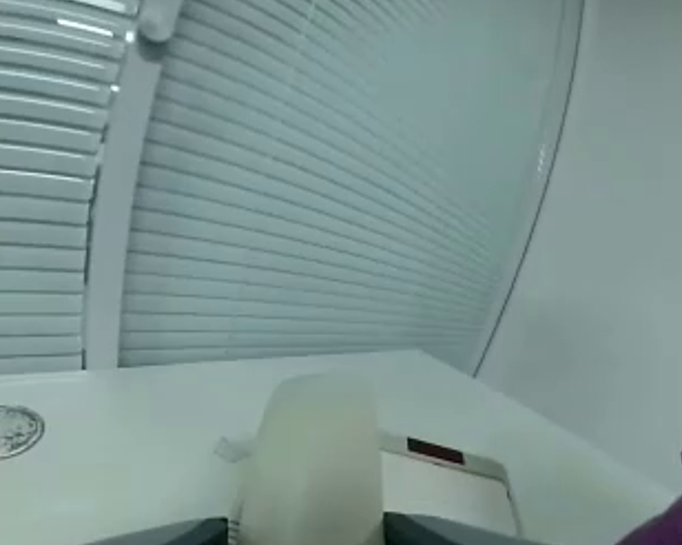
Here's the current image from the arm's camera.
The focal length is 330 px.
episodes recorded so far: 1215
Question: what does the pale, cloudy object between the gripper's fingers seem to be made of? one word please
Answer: plastic

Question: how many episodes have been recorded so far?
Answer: 1215 episodes

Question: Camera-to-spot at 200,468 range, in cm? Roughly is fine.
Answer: About 20 cm.

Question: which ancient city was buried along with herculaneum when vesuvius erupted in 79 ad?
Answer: pompeii

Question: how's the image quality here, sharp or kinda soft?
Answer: soft and a bit blurry

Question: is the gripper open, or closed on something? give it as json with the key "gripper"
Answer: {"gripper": "closed on something"}

